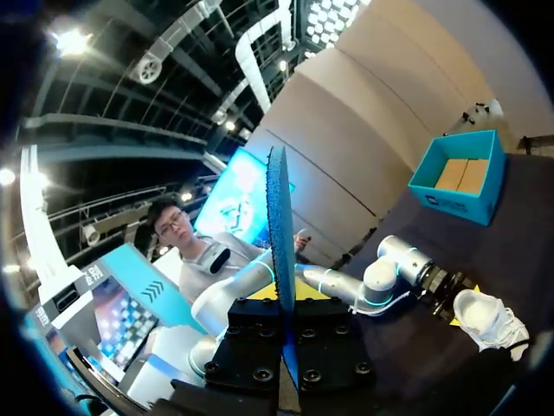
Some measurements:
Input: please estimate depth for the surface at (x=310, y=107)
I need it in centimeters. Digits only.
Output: 151
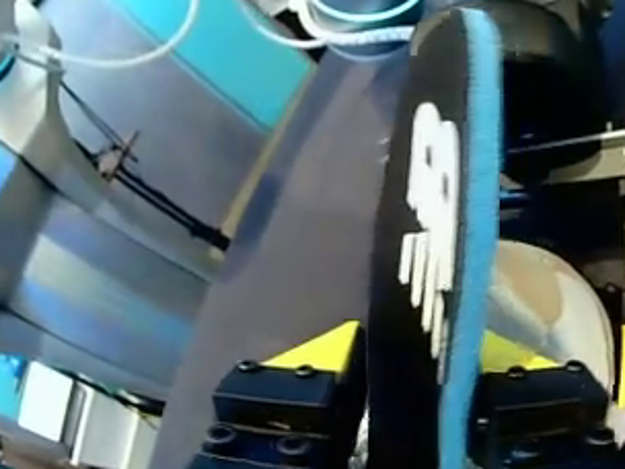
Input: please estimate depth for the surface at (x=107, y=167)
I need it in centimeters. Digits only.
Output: 108
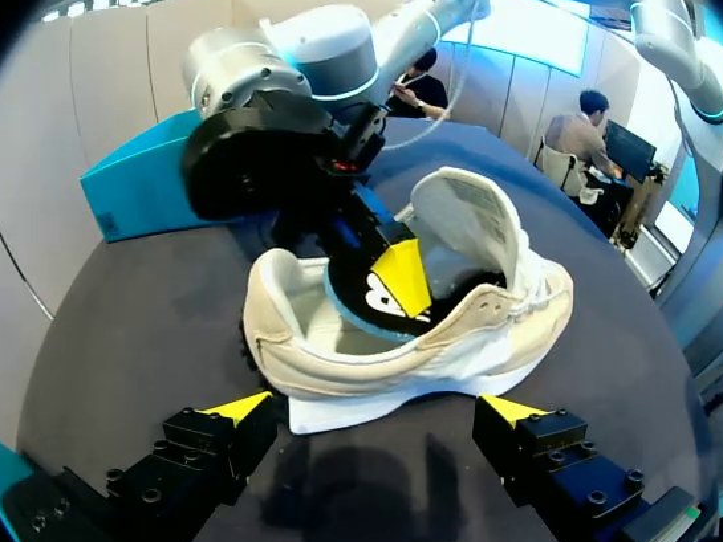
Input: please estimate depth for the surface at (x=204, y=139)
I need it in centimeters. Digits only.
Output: 12
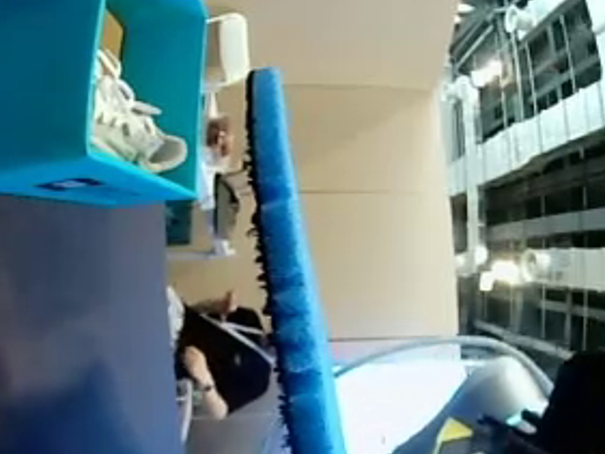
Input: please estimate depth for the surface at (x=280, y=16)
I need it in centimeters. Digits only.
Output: 233
